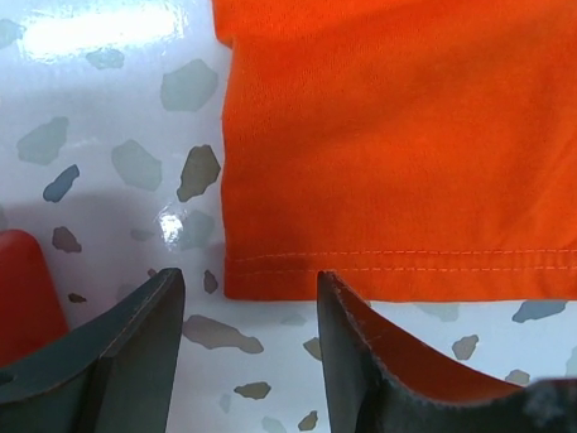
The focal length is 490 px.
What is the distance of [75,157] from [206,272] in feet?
0.190

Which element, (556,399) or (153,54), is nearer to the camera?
(556,399)

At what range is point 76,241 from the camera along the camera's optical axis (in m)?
0.167

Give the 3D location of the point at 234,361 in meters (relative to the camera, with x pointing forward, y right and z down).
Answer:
(0.182, -0.020, 0.053)

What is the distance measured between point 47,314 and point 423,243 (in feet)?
0.415

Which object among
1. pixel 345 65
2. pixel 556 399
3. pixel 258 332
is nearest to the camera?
pixel 556 399

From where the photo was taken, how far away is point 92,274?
0.560 feet

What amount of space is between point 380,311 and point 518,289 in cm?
4.8

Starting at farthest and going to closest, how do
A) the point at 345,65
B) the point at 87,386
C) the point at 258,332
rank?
the point at 258,332 > the point at 345,65 > the point at 87,386

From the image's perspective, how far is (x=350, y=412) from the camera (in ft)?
0.303

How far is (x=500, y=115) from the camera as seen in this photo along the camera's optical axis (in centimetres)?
15.3

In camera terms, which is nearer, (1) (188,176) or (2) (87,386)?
(2) (87,386)

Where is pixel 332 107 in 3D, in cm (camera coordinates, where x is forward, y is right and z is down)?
(15.2, 1.4, -3.4)

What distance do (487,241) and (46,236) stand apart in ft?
0.493

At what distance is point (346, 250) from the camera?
0.168m

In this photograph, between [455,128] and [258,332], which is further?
[258,332]

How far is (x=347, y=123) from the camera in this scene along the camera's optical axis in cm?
15.4

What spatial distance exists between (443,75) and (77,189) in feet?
0.404

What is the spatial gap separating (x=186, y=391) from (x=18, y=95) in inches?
4.70

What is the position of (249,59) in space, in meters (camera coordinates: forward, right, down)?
(0.148, -0.012, -0.048)

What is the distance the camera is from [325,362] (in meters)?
0.129

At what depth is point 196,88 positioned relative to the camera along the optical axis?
0.501 feet

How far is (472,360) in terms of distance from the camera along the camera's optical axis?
0.600ft
